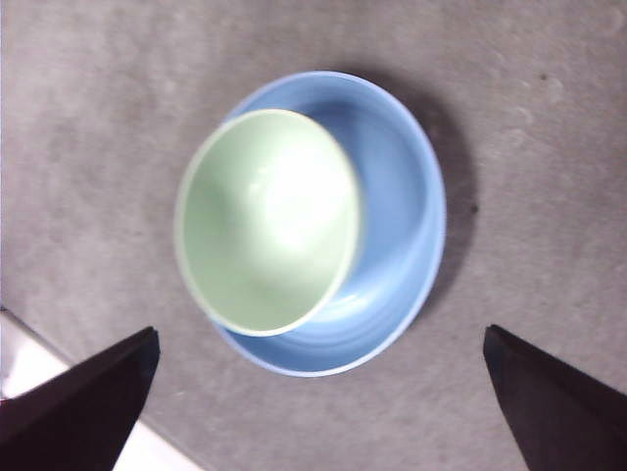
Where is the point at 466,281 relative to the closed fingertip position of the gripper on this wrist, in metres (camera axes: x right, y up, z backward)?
(0.086, 0.002, -0.141)

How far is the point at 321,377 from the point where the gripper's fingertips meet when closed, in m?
0.20

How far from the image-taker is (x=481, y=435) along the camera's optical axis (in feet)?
0.84

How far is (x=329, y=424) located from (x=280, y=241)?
0.13 meters

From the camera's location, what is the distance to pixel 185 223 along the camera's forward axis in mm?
308

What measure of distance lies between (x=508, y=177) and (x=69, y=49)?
1.545ft

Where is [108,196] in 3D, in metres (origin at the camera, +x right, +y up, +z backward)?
(-0.208, 0.037, -0.434)

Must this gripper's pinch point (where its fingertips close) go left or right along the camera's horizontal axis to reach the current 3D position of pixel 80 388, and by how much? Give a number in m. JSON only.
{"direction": "left", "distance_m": 0.049}

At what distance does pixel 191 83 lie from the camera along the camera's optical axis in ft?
1.26

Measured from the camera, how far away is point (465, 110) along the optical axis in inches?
10.57

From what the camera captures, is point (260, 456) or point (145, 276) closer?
point (260, 456)

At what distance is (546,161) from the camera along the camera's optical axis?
9.68 inches

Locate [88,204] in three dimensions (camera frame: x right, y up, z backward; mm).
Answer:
(-235, 30, -449)

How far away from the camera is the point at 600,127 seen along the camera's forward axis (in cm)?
23.4

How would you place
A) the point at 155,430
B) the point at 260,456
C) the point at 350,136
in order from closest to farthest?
the point at 350,136 → the point at 260,456 → the point at 155,430

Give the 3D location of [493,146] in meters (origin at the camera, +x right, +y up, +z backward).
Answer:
(0.101, 0.051, -0.260)

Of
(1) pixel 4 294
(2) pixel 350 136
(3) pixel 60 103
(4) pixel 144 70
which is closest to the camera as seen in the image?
(2) pixel 350 136

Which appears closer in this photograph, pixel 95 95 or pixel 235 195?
pixel 235 195

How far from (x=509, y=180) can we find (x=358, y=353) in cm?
13.7

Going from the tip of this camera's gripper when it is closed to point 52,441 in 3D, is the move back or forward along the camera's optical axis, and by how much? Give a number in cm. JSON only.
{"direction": "back", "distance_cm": 4.1}

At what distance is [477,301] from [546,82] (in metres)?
0.13

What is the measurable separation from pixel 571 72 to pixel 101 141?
1.340 ft

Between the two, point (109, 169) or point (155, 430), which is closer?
point (155, 430)

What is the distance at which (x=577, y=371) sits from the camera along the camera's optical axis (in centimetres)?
9.4

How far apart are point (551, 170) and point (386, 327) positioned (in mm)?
129

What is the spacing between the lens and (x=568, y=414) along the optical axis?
0.09 metres

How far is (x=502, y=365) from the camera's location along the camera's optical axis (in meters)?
0.11
